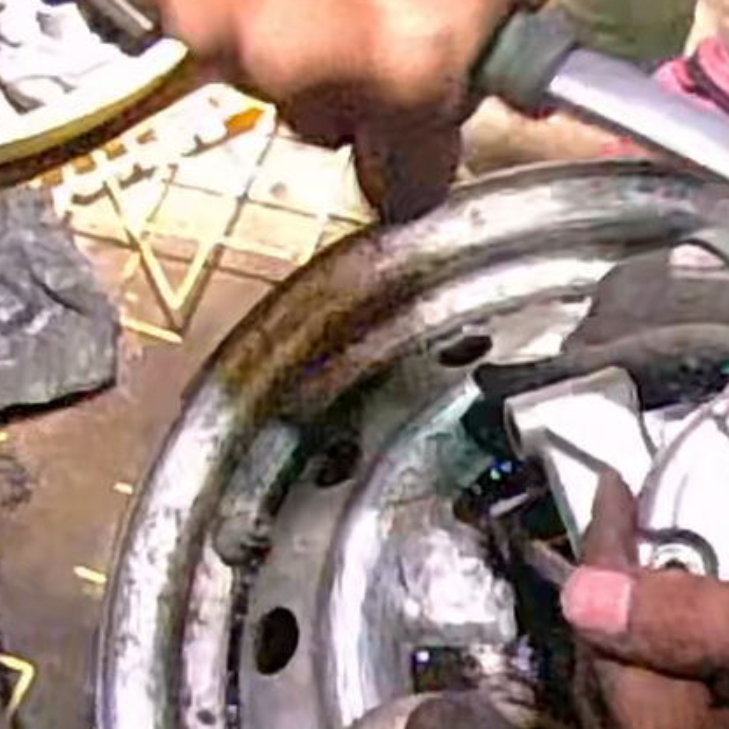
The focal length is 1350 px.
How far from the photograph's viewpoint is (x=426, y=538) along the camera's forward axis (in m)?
0.476

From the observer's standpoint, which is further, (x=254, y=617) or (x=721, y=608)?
(x=254, y=617)

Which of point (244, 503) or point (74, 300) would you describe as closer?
point (244, 503)

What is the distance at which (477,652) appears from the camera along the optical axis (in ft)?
1.511

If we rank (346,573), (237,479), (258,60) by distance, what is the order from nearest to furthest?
(258,60), (346,573), (237,479)

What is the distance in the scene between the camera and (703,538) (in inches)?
12.38

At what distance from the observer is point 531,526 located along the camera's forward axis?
18.89 inches

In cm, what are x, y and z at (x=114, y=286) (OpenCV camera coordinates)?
(-12.6, -4.0, 68.5)

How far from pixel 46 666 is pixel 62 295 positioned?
0.177 meters

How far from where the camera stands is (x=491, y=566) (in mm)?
471

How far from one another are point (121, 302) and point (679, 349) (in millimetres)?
344

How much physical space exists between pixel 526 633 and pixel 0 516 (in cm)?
28.2

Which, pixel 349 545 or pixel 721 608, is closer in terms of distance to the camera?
pixel 721 608

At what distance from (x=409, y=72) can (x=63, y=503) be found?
413 mm

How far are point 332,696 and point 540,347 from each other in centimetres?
14.5

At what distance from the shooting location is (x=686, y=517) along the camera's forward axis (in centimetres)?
31.8

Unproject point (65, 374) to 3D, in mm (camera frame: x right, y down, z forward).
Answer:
(-142, 4, 651)

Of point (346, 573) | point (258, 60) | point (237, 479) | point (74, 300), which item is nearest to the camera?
point (258, 60)

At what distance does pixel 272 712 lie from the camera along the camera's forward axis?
464mm

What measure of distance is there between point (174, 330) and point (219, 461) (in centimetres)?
19.4

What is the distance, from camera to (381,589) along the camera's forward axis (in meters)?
0.461

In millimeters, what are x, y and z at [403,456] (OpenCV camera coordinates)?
(14, 32, 475)

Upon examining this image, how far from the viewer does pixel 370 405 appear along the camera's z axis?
1.693 feet
